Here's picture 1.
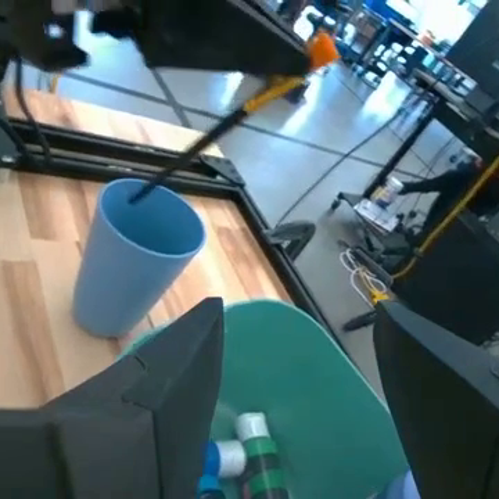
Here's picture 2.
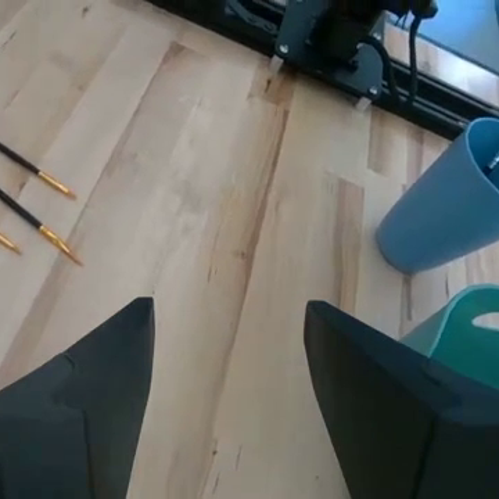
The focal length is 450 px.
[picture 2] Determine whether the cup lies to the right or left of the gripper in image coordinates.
right

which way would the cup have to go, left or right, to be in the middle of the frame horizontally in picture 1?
right

